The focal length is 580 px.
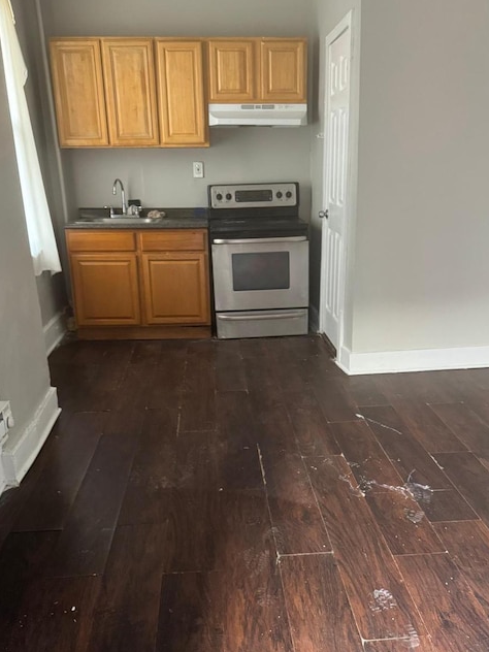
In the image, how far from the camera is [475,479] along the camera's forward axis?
2311 millimetres

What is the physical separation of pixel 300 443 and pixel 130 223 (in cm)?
229

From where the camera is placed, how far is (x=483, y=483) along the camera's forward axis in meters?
2.28

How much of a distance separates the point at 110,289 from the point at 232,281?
2.95 ft

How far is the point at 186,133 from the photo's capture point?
14.1ft

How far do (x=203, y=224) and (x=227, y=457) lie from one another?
215 centimetres

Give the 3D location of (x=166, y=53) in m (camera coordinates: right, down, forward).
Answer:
(-0.53, -1.87, 4.18)

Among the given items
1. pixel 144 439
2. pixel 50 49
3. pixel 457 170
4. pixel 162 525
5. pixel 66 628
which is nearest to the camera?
pixel 66 628

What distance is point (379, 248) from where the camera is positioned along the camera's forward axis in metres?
3.41

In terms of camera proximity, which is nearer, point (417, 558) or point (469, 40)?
point (417, 558)

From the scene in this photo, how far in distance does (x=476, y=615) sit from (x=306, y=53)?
382cm

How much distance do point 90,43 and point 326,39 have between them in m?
1.60

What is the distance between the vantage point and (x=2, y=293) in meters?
2.40

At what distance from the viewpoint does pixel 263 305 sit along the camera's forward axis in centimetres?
428

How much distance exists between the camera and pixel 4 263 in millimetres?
2450

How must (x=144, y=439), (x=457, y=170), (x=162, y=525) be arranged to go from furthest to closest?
(x=457, y=170), (x=144, y=439), (x=162, y=525)

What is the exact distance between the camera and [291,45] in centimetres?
420

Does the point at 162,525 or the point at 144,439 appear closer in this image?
the point at 162,525

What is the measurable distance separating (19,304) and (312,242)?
264 centimetres

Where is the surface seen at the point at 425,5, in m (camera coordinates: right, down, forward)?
(0.94, -1.66, 3.13)

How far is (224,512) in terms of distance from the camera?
213cm

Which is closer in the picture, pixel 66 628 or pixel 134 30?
pixel 66 628

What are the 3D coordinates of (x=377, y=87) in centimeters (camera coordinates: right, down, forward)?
(71, -127, 320)
